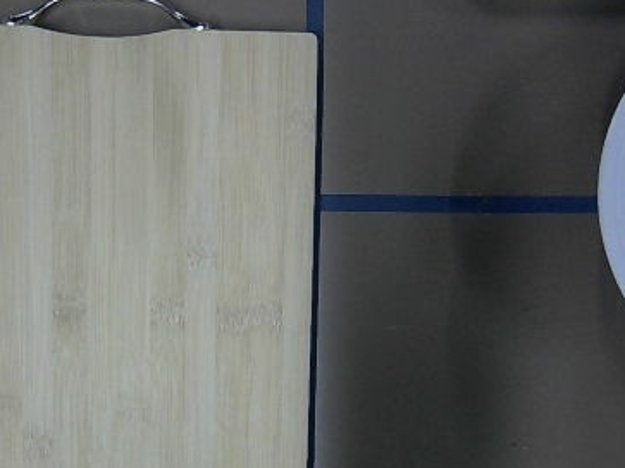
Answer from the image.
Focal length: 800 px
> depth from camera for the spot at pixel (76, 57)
about 457 mm
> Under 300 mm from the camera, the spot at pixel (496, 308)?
no
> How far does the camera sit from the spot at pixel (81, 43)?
about 456 mm
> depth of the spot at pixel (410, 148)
about 471 mm
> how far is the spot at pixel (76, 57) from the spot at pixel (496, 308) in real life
about 284 mm
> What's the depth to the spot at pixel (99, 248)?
about 464 mm
